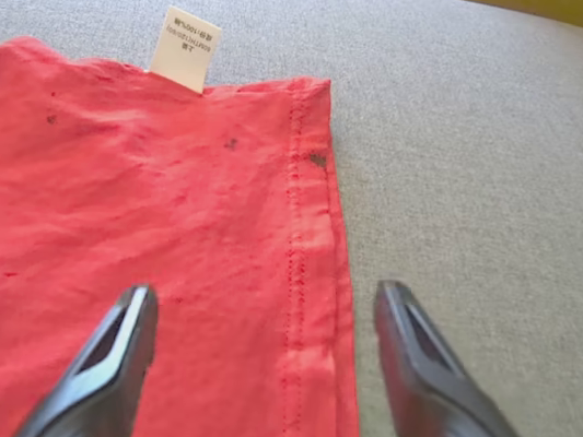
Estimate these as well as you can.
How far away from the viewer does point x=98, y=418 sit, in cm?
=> 7.4cm
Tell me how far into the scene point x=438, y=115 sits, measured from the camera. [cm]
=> 29.1cm
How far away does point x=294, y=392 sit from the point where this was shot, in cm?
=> 16.9cm
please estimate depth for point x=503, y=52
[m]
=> 0.366m
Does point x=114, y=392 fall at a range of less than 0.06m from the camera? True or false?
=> false
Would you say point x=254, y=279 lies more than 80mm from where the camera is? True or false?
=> true
